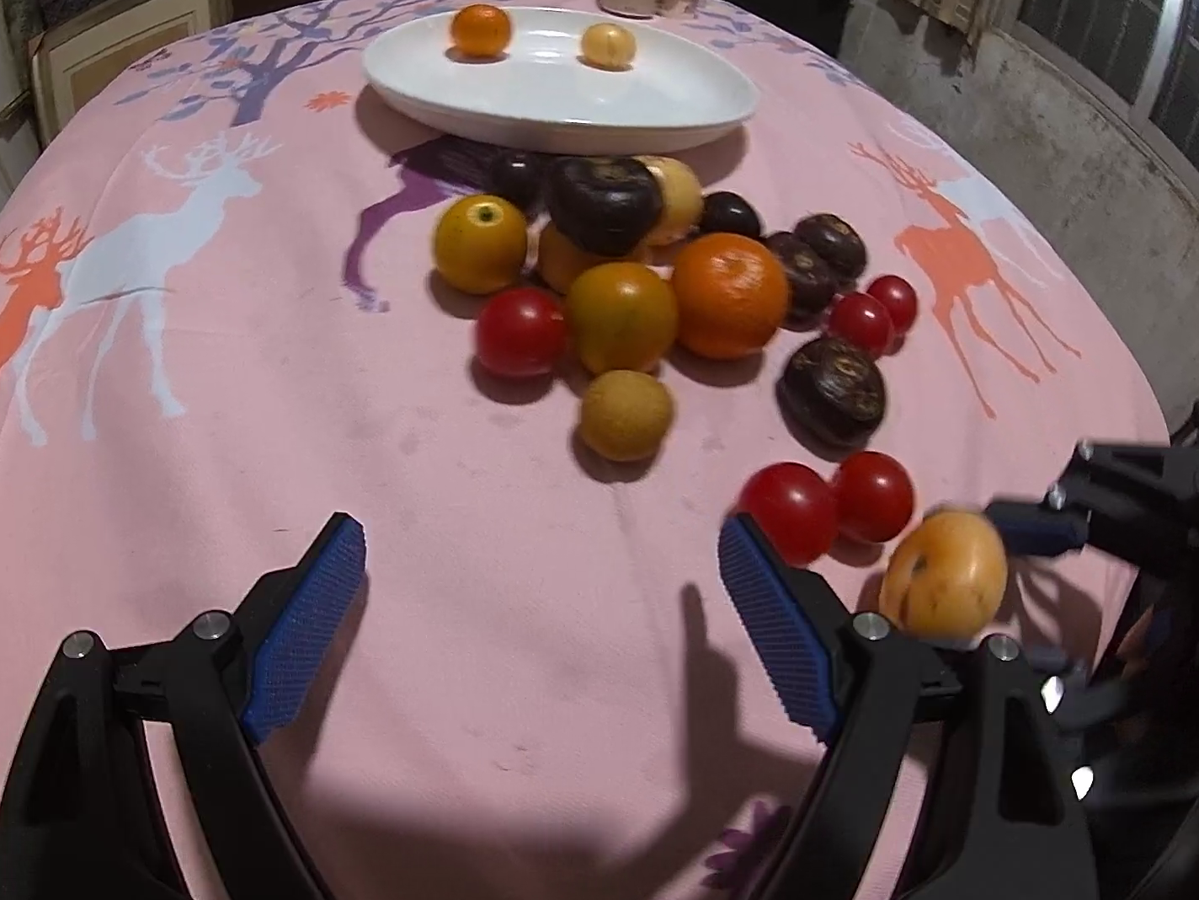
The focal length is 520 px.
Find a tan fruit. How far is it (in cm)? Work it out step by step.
Position in the image: (625, 405)
Edge pixels: (604, 456), (645, 374)
Size in pixels = sqrt((645 - 604)**2 + (456 - 374)**2) = 92 px
Real size ~ 2.7 cm
Depth = focal length * real size / size in pixels = 520 * 2.7 / 92 = 15.3 cm
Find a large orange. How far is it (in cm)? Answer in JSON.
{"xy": [727, 280], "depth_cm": 16.2}
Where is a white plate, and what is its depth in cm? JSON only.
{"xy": [681, 93], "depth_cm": 32.2}
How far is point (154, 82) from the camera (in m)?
0.353
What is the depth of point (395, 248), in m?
0.208
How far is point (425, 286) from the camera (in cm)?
19.5
